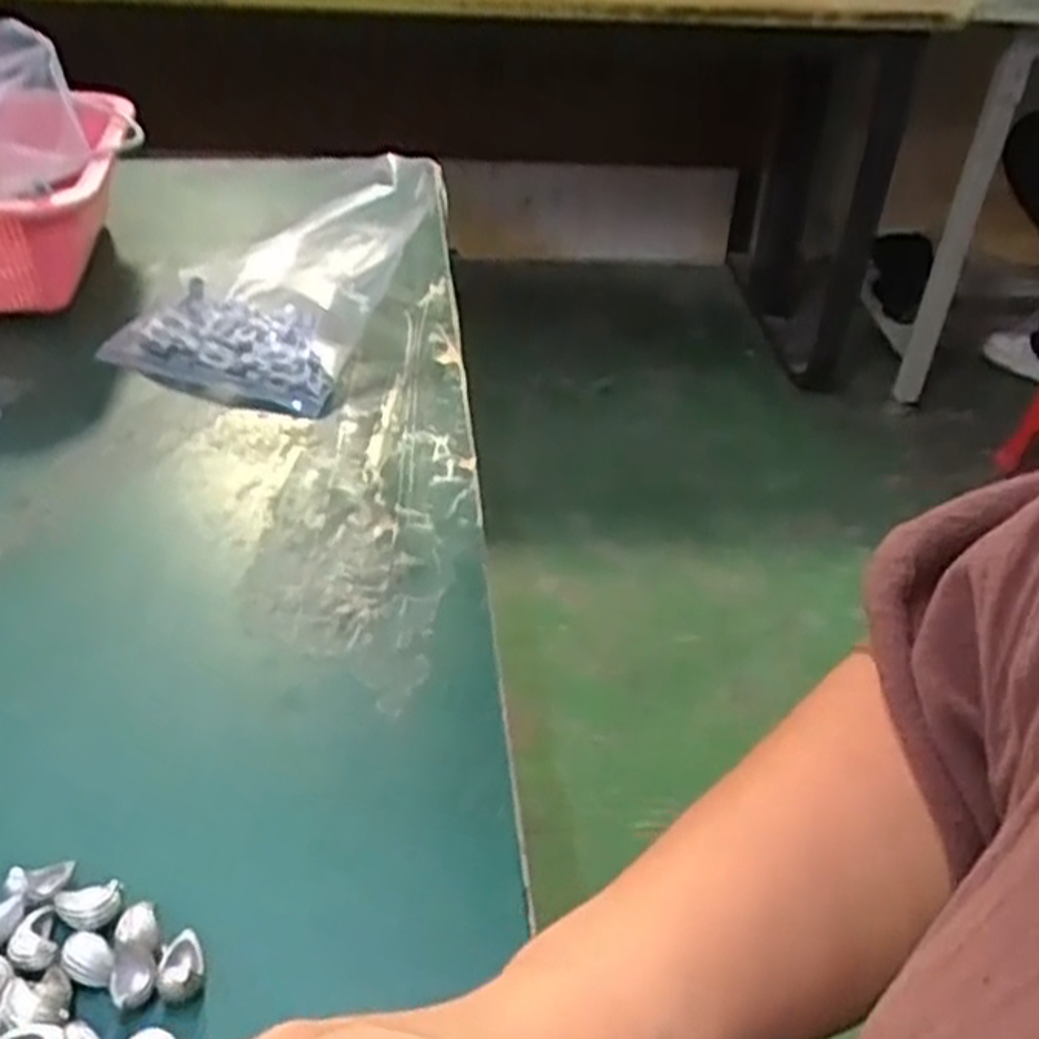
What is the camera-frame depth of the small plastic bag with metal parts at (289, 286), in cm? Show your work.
Edge pixels: (172, 386), (437, 167)
Physical span across the view ~ 19.8 cm
Span in pixels = sqrt((437 - 172)**2 + (386 - 167)**2) = 344 px
Focal length ~ 1050 px
Depth = focal length * physical span / span in pixels = 1050 * 19.8 / 344 = 60.4 cm
